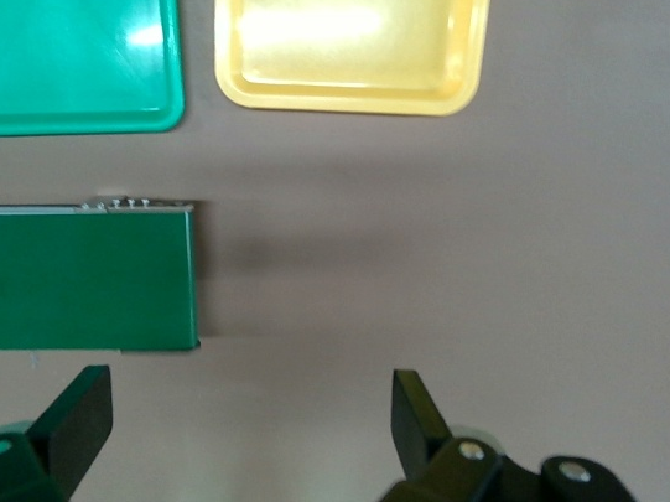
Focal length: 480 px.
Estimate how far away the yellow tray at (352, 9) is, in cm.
47.5
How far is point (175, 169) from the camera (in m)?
0.525
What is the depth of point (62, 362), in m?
0.580
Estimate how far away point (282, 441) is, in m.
0.609
